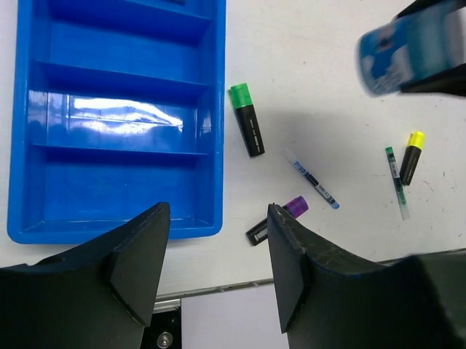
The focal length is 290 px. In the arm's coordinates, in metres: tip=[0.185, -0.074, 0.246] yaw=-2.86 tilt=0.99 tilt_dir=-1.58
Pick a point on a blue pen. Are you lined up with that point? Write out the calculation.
Blue pen: at (290, 156)
Spot straight below the gripper: (151, 198)
Gap right in the picture ≈ 0.211 m
Gap up in the picture ≈ 0.063 m
Picture right, in the arm's axes = (cos(yaw), sin(yaw)) = (cos(-2.86), sin(-2.86)) = (-0.961, -0.278)
Picture up, in the arm's axes = (-sin(yaw), cos(yaw)) = (0.278, -0.961)
Move = gap right * picture right + gap up * picture up = 0.211 * (-0.961, -0.278) + 0.063 * (0.278, -0.961) = (-0.185, -0.119) m
Target = tip + move = (0.185, -0.074) + (-0.185, -0.119) = (0.000, -0.193) m
Distance to move = sqrt((-0.185)^2 + (-0.119)^2) = 0.220 m
Lined up (within 0.02 m)? 0.220 >= 0.02, so no
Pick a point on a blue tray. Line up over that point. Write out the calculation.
Blue tray: at (117, 136)
Spot straight below the gripper: (151, 198)
Gap right in the picture ≈ -0.042 m
Gap up in the picture ≈ 0.077 m
Picture right, in the arm's axes = (cos(yaw), sin(yaw)) = (cos(-2.86), sin(-2.86)) = (-0.961, -0.278)
Picture up, in the arm's axes = (-sin(yaw), cos(yaw)) = (0.278, -0.961)
Move = gap right * picture right + gap up * picture up = -0.042 * (-0.961, -0.278) + 0.077 * (0.278, -0.961) = (0.062, -0.062) m
Target = tip + move = (0.185, -0.074) + (0.062, -0.062) = (0.247, -0.136) m
Distance to move = sqrt(0.062^2 + (-0.062)^2) = 0.088 m
Lined up before the move (within 0.02 m)? 0.088 >= 0.02, so no
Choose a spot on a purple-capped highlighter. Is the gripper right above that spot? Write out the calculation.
Purple-capped highlighter: at (296, 206)
Spot straight below the gripper: (151, 198)
Gap right in the picture ≈ 0.213 m
Gap up in the picture ≈ -0.015 m
Picture right, in the arm's axes = (cos(yaw), sin(yaw)) = (cos(-2.86), sin(-2.86)) = (-0.961, -0.278)
Picture up, in the arm's axes = (-sin(yaw), cos(yaw)) = (0.278, -0.961)
Move = gap right * picture right + gap up * picture up = 0.213 * (-0.961, -0.278) + (-0.015) * (0.278, -0.961) = (-0.209, -0.045) m
Target = tip + move = (0.185, -0.074) + (-0.209, -0.045) = (-0.024, -0.119) m
Distance to move = sqrt((-0.209)^2 + (-0.045)^2) = 0.214 m
Lined up (within 0.02 m)? 0.214 >= 0.02, so no
